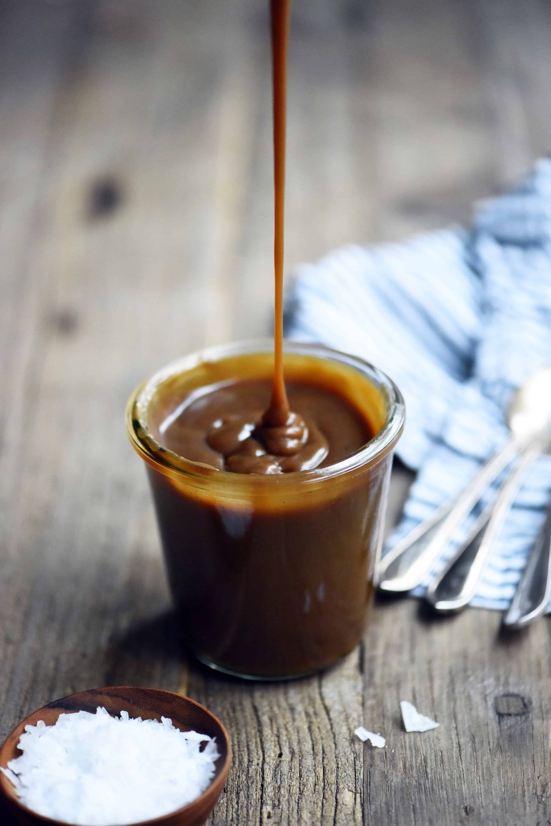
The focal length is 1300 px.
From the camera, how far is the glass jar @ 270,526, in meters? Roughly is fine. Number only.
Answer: 0.41
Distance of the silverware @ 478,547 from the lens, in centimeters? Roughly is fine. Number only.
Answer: 48
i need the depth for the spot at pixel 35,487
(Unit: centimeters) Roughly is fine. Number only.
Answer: 54
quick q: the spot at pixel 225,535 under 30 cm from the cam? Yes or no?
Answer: No
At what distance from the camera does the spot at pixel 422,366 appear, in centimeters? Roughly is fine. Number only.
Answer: 59
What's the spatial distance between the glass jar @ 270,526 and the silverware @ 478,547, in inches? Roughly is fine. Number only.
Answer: 4
